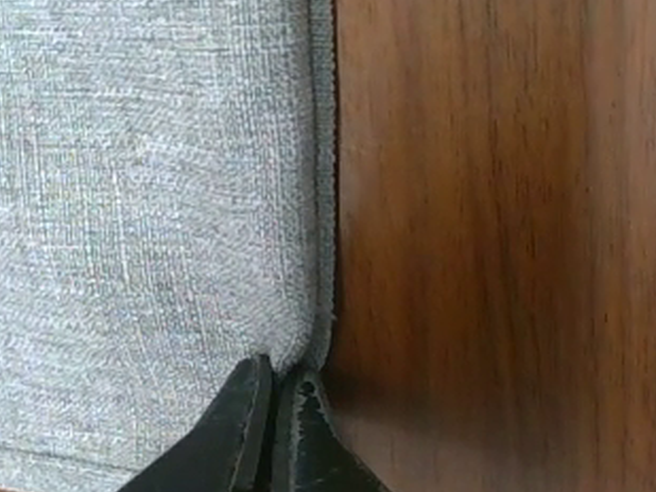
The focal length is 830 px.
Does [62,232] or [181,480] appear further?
[62,232]

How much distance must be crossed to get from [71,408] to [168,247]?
0.045 metres

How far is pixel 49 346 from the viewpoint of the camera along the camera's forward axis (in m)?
0.162

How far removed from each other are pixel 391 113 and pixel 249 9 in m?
0.027

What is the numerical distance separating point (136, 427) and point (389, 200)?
0.230 ft

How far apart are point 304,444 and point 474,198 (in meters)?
0.050

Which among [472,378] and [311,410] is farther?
[472,378]

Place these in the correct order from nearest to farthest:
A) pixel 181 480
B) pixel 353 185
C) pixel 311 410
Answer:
1. pixel 181 480
2. pixel 311 410
3. pixel 353 185

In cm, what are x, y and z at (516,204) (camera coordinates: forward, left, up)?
(12.9, -2.9, 0.6)

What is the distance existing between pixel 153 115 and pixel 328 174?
3.1 centimetres

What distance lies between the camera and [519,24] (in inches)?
4.72

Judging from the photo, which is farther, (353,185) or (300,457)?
(353,185)

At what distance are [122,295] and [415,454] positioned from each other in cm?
6.1

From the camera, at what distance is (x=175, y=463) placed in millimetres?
96

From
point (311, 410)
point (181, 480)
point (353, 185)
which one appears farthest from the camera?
point (353, 185)

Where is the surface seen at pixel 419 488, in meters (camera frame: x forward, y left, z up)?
(0.152, -0.017, -0.045)

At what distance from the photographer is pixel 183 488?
0.088 meters

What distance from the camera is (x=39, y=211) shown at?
15.2 centimetres

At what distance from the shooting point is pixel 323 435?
0.105 m

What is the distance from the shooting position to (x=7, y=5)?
0.139m

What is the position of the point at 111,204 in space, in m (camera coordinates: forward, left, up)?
(0.147, 0.038, 0.007)

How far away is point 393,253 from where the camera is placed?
13.8cm

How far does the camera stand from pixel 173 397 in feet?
0.518
